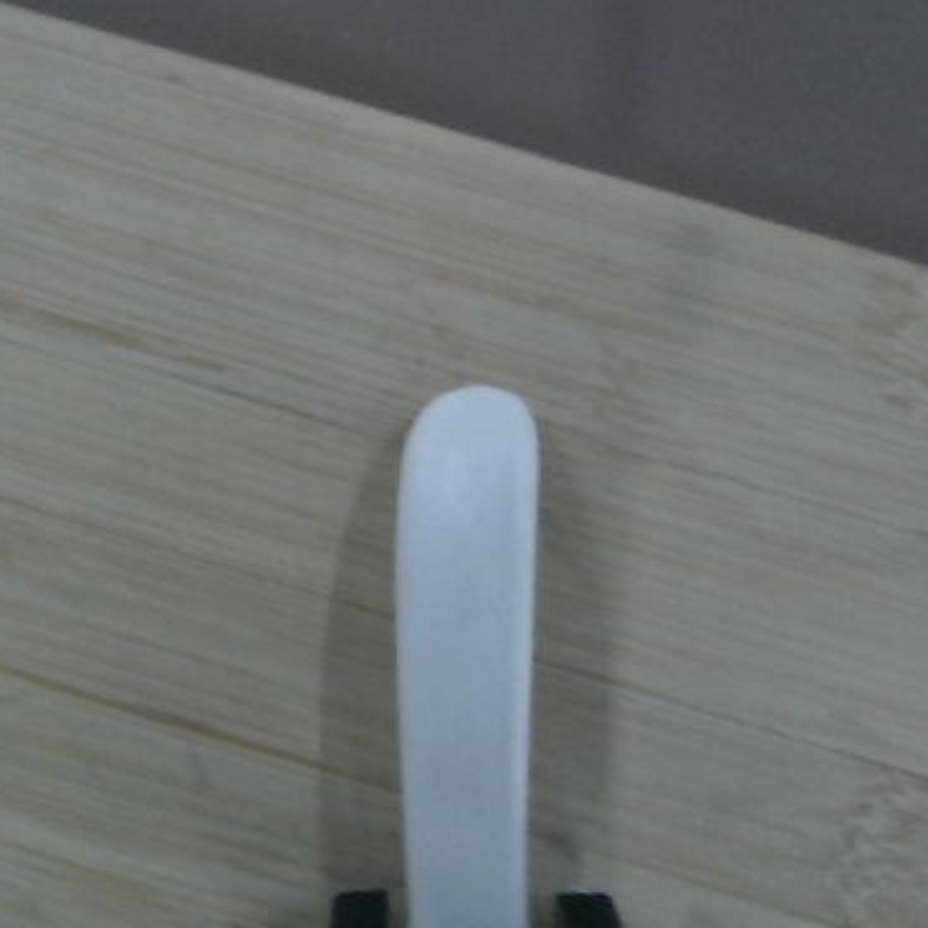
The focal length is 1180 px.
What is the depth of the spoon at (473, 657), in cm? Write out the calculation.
Physical size ≈ 1.7 cm
Opposite edges: (398, 656), (532, 658)
Size in pixels = sqrt((532 - 398)^2 + (658 - 656)^2) = 134 px
Depth = focal length * physical size / size in pixels = 1180 * 1.7 / 134 = 15.0 cm
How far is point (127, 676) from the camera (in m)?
0.159
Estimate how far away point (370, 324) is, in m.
0.158
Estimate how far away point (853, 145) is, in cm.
16.7
